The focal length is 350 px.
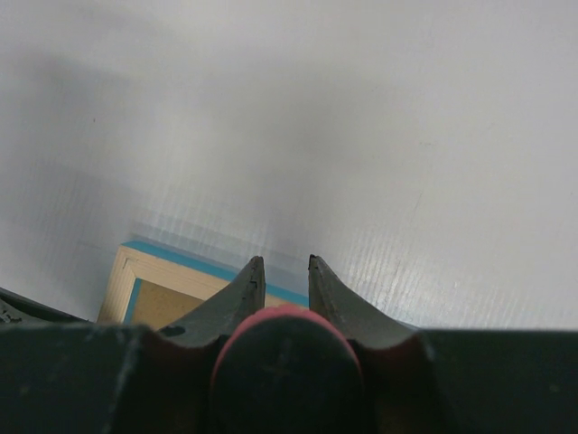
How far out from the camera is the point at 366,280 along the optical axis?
0.202 m

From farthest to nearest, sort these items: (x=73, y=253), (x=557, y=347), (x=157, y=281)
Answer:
(x=73, y=253), (x=157, y=281), (x=557, y=347)

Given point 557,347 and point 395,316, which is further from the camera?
point 395,316

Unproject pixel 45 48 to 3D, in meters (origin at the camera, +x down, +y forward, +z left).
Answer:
(-0.103, 0.208, 0.146)

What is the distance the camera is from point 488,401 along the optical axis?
30mm

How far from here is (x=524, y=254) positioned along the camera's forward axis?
197 mm

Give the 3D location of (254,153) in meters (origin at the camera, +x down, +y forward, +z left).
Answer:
(-0.039, 0.203, 0.021)

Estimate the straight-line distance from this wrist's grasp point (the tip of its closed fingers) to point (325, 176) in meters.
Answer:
0.071

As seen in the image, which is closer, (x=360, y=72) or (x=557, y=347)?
(x=557, y=347)

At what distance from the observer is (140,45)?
20.4 centimetres

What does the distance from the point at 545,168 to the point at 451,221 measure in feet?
0.195

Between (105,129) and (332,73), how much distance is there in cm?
13.7

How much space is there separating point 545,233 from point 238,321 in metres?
0.193

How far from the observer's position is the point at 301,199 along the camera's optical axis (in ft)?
0.664

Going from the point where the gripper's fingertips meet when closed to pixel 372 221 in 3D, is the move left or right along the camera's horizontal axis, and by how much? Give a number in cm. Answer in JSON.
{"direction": "right", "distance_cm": 4.8}

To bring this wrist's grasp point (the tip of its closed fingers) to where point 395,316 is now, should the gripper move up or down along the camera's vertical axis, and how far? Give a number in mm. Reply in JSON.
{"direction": "down", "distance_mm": 37}

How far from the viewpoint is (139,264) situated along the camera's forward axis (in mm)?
191

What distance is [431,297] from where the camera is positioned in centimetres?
20.1

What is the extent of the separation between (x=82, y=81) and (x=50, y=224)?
88 millimetres

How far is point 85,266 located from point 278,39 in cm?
17.6

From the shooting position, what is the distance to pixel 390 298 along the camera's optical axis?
202 mm

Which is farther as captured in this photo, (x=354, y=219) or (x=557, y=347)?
(x=354, y=219)

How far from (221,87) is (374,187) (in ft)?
0.344

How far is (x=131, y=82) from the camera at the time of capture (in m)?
0.206

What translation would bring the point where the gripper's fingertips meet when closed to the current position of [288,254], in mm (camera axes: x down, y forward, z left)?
(1, 55, 0)

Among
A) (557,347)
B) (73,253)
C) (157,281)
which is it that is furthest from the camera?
(73,253)

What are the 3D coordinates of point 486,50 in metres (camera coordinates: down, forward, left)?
(-0.095, 0.193, -0.108)
